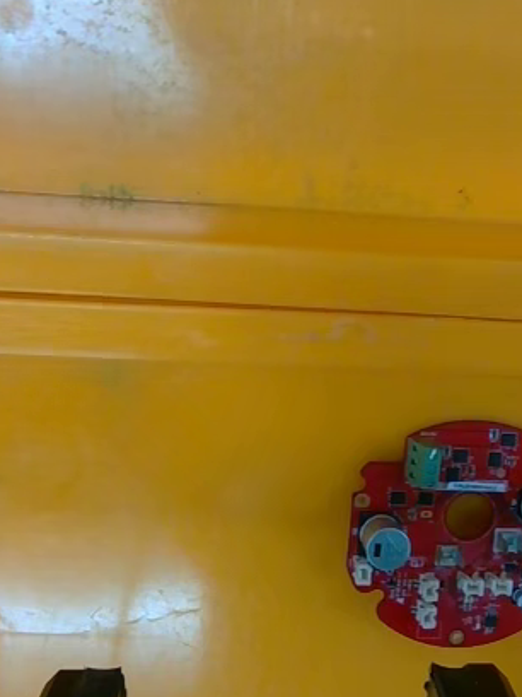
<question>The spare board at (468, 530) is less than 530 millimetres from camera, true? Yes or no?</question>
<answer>Yes</answer>
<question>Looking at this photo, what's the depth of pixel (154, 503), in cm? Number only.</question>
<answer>25.6</answer>
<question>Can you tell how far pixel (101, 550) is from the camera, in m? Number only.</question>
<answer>0.261</answer>
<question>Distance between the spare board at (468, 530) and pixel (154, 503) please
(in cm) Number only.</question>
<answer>12.2</answer>
